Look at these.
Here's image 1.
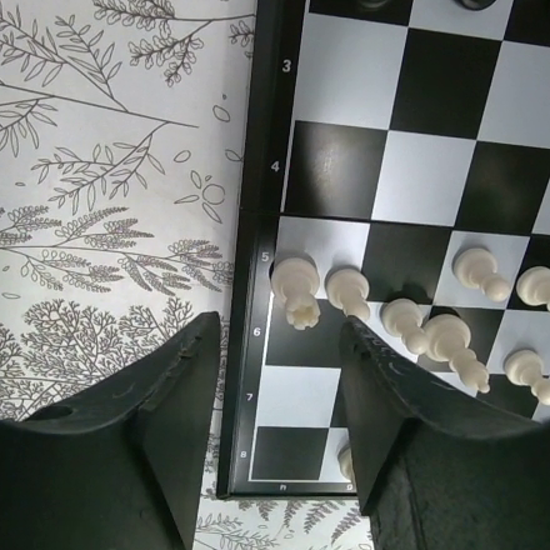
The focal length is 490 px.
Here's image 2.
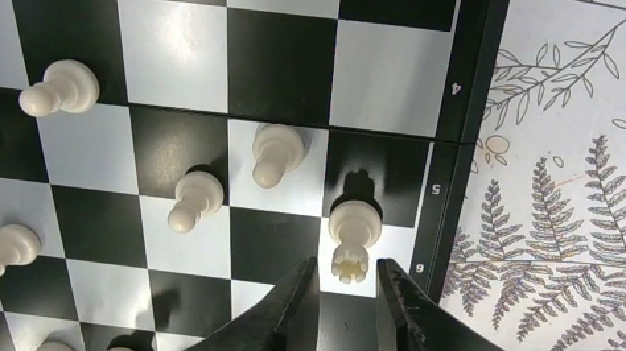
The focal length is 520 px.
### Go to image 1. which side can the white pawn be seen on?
right

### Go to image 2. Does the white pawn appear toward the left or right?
left

